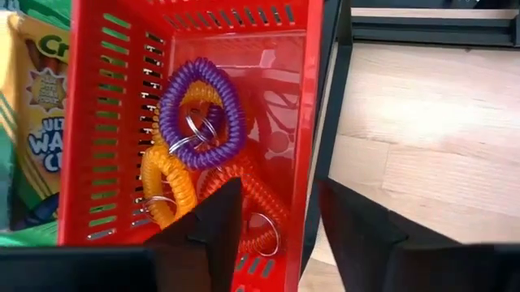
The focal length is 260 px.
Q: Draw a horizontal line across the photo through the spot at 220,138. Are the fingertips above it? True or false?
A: False.
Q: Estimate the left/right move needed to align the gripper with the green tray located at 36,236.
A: Approximately 7.5 in left.
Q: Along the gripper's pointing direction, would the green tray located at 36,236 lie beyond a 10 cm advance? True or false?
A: false
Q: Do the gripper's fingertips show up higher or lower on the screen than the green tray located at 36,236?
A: In the image, the gripper's fingertips appear higher than the green tray located at 36,236.
